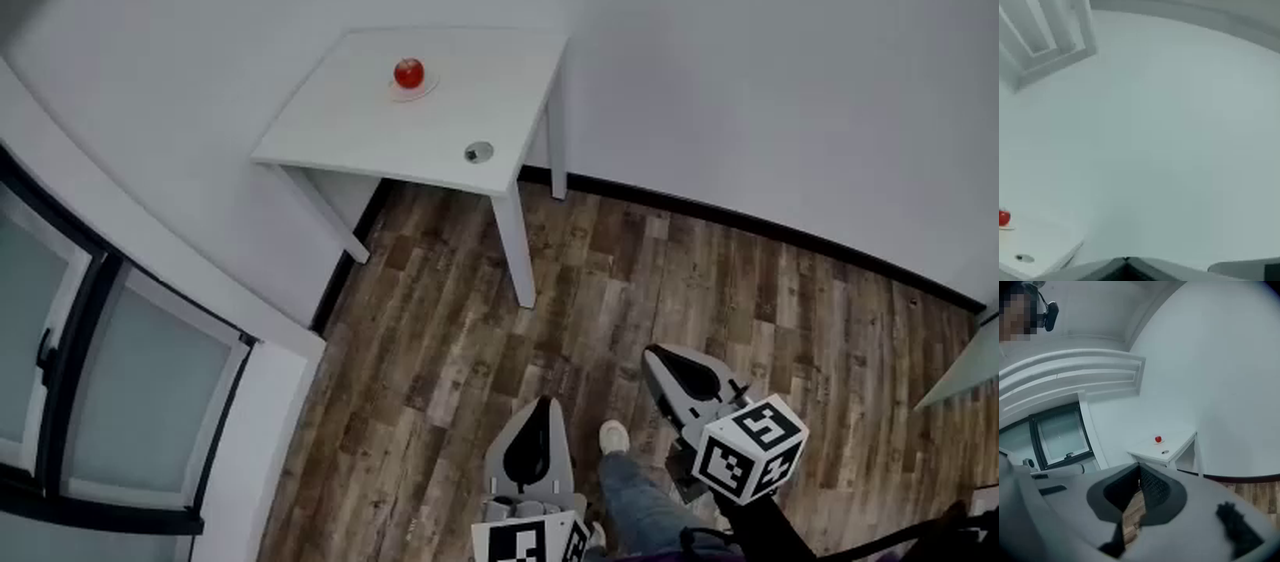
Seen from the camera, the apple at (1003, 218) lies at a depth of 703 mm.
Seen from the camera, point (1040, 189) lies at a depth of 1067 mm.
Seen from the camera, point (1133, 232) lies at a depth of 1000 mm.
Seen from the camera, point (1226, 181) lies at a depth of 1101 mm.
